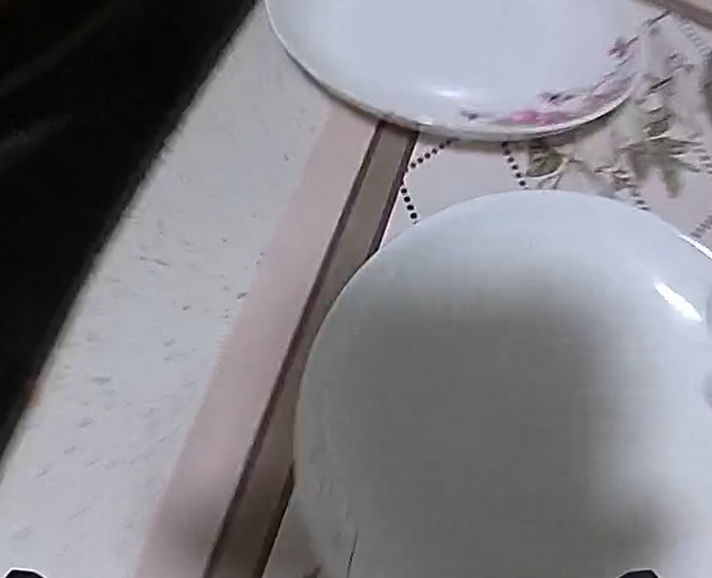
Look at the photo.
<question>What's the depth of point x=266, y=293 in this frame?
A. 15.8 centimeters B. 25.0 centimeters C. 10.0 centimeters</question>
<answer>B</answer>
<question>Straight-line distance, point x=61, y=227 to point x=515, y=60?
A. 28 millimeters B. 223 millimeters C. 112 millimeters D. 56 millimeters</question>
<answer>B</answer>
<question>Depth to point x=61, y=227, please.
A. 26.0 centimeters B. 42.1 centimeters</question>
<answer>A</answer>
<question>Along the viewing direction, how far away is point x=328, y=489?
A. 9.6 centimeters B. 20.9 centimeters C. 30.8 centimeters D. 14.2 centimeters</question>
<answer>B</answer>
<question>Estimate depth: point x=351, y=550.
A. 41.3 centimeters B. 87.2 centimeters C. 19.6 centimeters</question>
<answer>C</answer>
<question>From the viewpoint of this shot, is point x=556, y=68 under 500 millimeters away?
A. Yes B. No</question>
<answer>A</answer>
